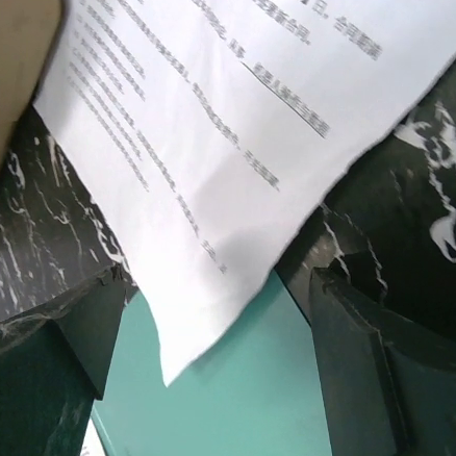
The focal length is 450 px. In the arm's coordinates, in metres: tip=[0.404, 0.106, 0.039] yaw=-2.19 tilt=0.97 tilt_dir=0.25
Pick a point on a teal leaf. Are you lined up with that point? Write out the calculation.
Teal leaf: at (253, 407)
Spot straight below the gripper: (267, 257)
Offset right in the image ≈ -0.009 m
Offset up in the image ≈ -0.074 m
Image right, in the arm's axes = (cos(yaw), sin(yaw)) = (cos(-2.19), sin(-2.19)) = (-0.580, -0.814)
Image up, in the arm's axes = (-sin(yaw), cos(yaw)) = (0.814, -0.580)
Move = offset right × image right + offset up × image up = -0.009 × (-0.580, -0.814) + (-0.074) × (0.814, -0.580) = (-0.055, 0.050) m
Target = tip + move = (0.404, 0.106) + (-0.055, 0.050) = (0.349, 0.156) m
Distance to move = √((-0.055)² + 0.050²) = 0.074 m
Lined up (within 0.02 m)? 0.074 ≥ 0.02, so no
